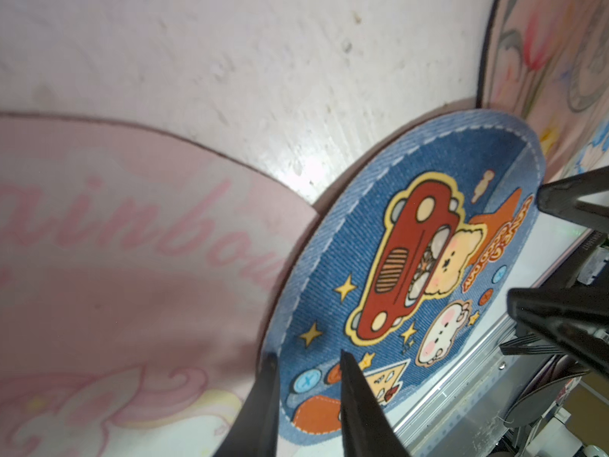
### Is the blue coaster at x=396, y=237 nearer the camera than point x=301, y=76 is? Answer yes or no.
no

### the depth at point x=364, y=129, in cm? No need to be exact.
8 centimeters

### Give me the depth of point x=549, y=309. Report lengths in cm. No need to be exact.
10 centimeters

